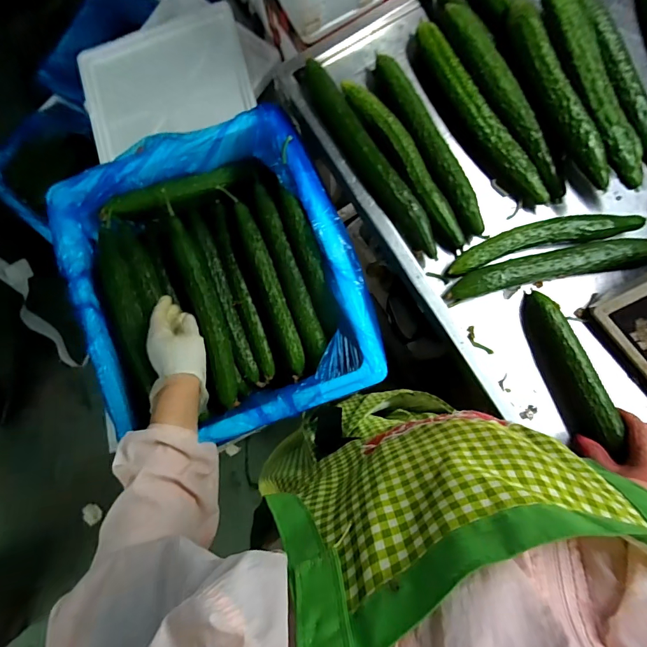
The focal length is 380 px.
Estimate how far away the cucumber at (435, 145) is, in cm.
51.4
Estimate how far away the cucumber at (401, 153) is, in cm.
51.1
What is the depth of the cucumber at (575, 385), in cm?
48.2
